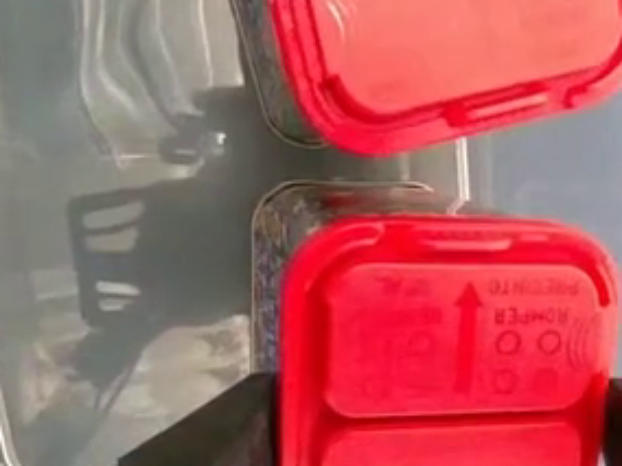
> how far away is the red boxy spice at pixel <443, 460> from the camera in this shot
3.5 inches.
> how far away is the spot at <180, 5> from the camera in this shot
6.6 inches.
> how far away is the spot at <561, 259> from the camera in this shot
3.5 inches.
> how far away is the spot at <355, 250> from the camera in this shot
3.4 inches.
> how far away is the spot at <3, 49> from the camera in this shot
6.5 inches.
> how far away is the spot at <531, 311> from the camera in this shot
3.5 inches.
